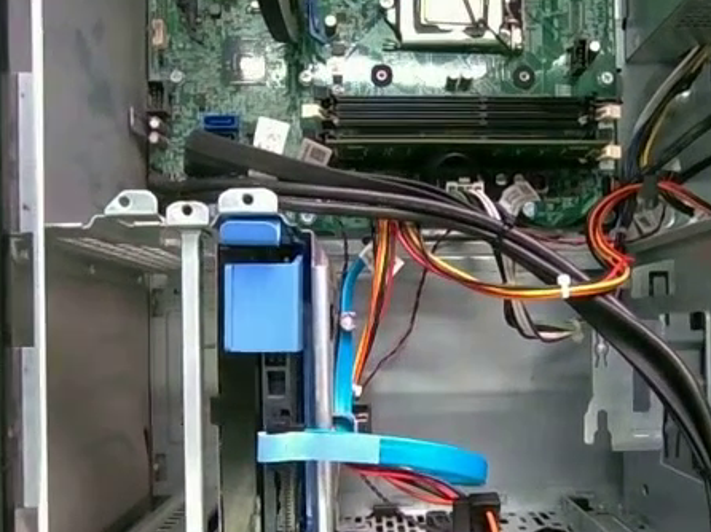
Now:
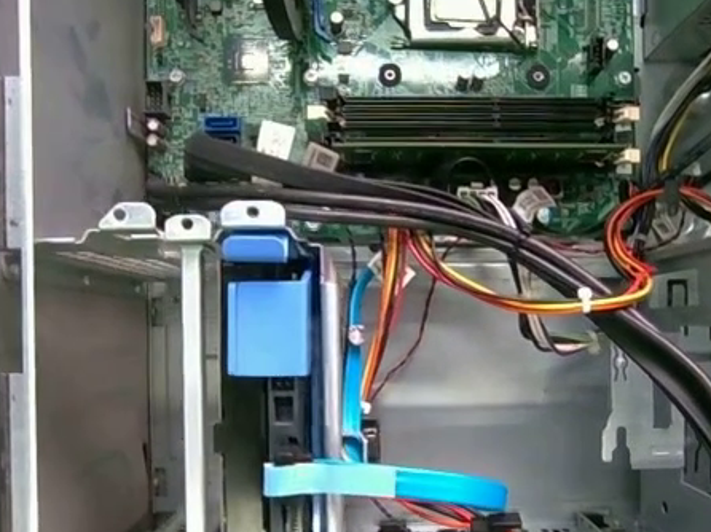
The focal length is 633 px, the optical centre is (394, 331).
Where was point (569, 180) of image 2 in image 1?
[554, 176]
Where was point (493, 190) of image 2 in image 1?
[480, 185]
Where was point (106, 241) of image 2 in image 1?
[110, 227]
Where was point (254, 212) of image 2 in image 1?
[249, 199]
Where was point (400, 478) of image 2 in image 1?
[384, 446]
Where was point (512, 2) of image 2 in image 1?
[499, 6]
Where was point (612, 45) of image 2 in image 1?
[595, 46]
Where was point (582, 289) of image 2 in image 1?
[562, 276]
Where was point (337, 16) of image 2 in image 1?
[331, 19]
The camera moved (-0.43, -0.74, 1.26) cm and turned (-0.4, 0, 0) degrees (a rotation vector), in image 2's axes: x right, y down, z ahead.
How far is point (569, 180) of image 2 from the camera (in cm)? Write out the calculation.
In image 1: (554, 176)
Lens distortion: small
With the camera's turn undone = (554, 176) rotated by (0.4, 0, 0) degrees = (554, 171)
Shift in x = 554 - 569 = -15 px
Pixels from centre = 554 - 394 = 160 px
Depth = (focal length · move right - pixels from centre · move ahead) / shift = (633 · (-0.43) - 160 · 1.26) / (-15) = (-272.19 - 201.6) / (-15) = -473.79 / (-15) = 31.6 cm
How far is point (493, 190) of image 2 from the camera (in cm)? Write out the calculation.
In image 1: (480, 185)
Lens distortion: small
With the camera's turn undone = (480, 185) rotated by (0.4, 0, 0) degrees = (480, 180)
Shift in x = 480 - 493 = -13 px
Pixels from centre = 480 - 394 = 86 px
Depth = (focal length · move right - pixels from centre · move ahead) / shift = (633 · (-0.43) - 86 · 1.26) / (-13) = (-272.19 - 108.36) / (-13) = -380.55 / (-13) = 29.3 cm
